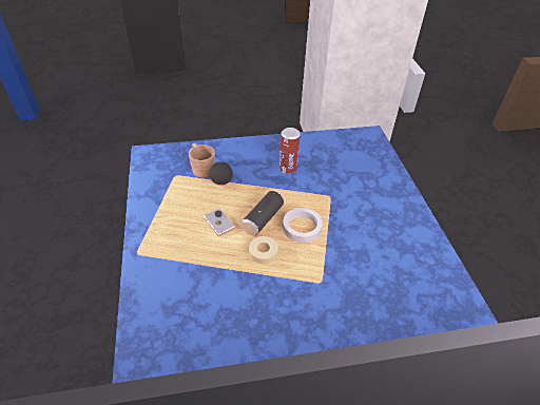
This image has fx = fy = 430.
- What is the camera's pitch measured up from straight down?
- Around 45°
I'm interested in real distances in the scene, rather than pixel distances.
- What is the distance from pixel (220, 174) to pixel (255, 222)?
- Around 7.8 inches
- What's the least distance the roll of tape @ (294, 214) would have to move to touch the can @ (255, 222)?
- Around 1.0 inches
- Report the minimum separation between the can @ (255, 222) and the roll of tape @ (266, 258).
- Around 0.4 inches
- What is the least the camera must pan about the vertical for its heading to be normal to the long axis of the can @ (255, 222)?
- Around 58°
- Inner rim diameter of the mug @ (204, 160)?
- Around 2.6 inches
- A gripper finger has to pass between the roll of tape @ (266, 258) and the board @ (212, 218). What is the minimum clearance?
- Around 2.8 inches
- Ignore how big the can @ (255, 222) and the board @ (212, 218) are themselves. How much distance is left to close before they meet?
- Around 0.8 inches
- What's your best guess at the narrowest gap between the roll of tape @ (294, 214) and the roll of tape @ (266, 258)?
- Around 1.7 inches
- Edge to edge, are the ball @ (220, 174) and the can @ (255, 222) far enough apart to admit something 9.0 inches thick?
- No
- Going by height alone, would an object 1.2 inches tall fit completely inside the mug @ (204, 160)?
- Yes
